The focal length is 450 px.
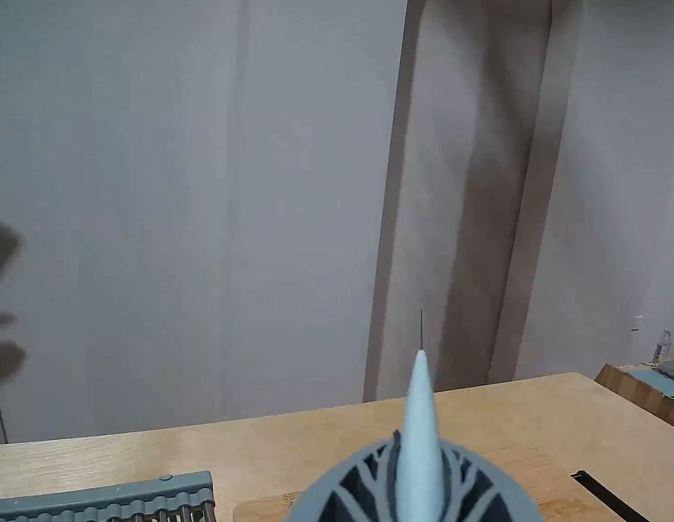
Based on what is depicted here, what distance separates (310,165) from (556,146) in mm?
1075

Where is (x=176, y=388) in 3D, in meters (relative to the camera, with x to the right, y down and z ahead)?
(-0.602, 0.463, 1.697)

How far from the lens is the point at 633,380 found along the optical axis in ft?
5.480

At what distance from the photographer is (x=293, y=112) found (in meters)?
1.463

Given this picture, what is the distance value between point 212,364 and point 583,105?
1847mm

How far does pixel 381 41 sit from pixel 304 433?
132.1cm

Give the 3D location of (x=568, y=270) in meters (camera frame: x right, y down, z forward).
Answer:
(1.073, 0.021, 1.979)

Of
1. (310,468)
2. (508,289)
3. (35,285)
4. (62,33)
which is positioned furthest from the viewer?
(508,289)

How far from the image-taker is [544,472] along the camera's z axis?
47.1 cm

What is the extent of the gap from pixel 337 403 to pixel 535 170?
1.335 m

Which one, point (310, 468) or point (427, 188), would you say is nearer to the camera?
point (310, 468)

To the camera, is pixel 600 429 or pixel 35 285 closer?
pixel 600 429

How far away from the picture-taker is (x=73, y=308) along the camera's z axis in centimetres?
152.5

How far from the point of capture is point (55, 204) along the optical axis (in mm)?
1451

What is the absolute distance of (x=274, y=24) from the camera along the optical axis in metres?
1.386

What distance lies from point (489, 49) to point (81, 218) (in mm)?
1634

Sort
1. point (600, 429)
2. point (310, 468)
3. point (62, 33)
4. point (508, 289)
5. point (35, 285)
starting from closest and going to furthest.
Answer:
point (310, 468) → point (600, 429) → point (62, 33) → point (35, 285) → point (508, 289)

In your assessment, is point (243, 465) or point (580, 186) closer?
point (243, 465)

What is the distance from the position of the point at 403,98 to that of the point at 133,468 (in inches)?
63.29

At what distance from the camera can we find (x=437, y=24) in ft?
5.706

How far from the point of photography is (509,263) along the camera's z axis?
210.0 centimetres

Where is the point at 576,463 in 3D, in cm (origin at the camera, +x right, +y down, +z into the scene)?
(30.9, 26.4, 51.5)

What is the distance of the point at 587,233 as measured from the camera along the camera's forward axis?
77.69 inches
